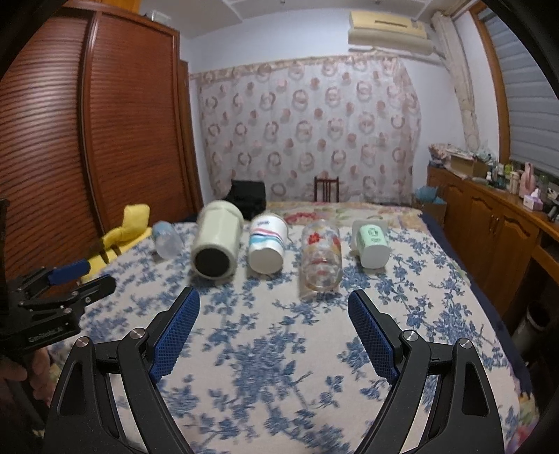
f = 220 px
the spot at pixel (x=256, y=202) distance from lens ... 128.2 cm
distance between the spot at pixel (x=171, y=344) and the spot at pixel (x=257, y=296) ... 20.4 cm
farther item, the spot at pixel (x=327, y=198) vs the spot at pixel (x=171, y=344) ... the spot at pixel (x=327, y=198)
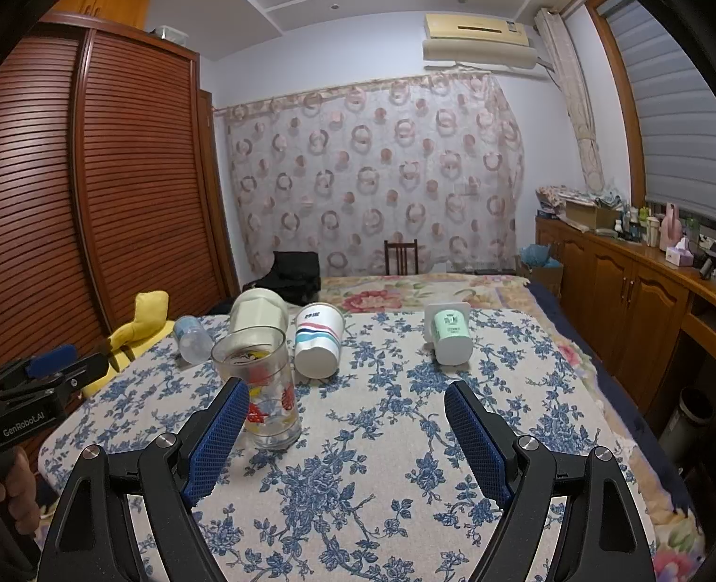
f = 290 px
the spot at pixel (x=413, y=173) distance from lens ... 193.4 cm
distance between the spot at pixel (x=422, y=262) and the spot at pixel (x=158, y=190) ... 178.6 cm
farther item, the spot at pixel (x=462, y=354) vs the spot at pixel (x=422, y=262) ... the spot at pixel (x=422, y=262)
